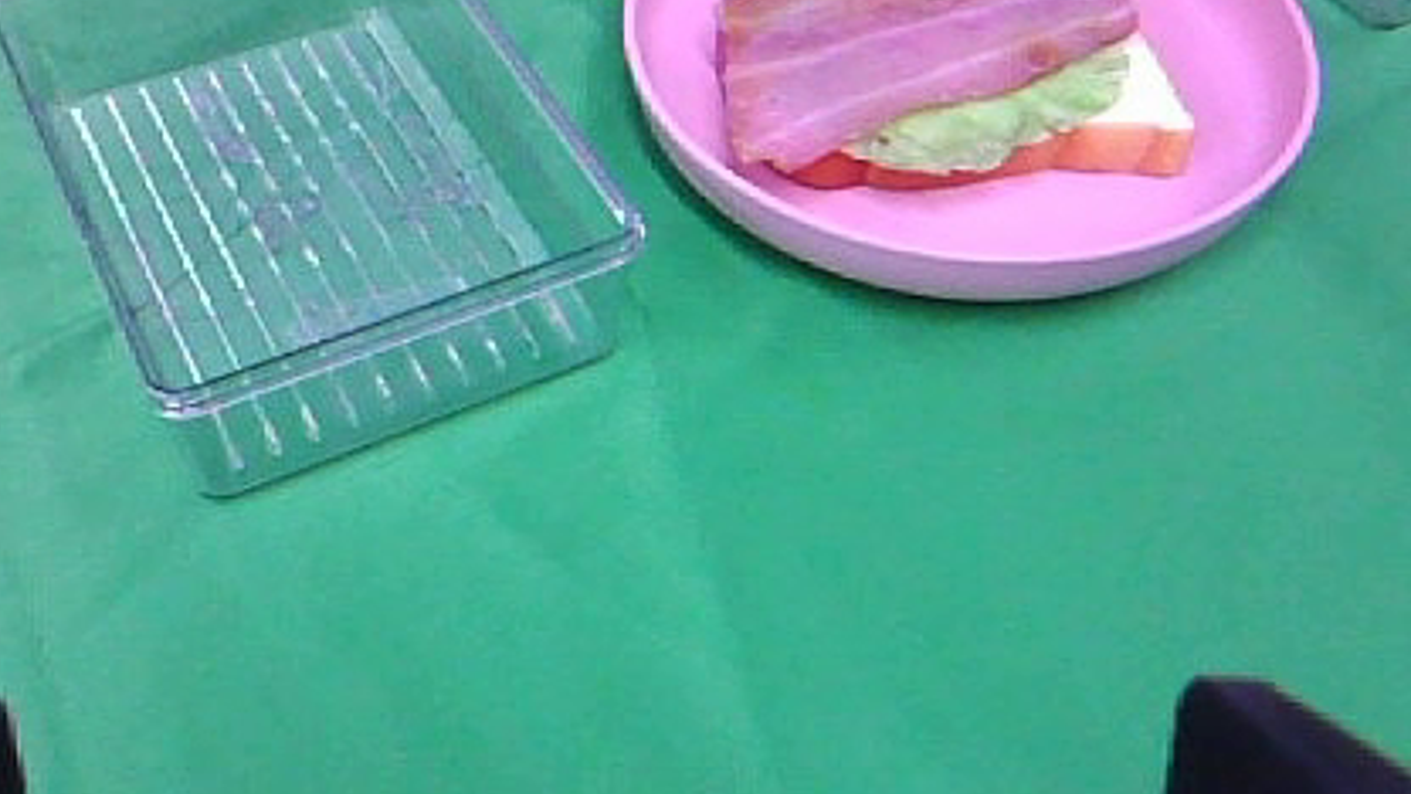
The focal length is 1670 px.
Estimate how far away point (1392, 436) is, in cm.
45.6
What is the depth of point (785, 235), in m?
0.478
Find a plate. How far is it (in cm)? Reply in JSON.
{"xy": [1046, 235], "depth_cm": 49.7}
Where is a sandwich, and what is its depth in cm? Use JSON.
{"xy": [961, 49], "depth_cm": 50.7}
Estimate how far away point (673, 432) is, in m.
0.455
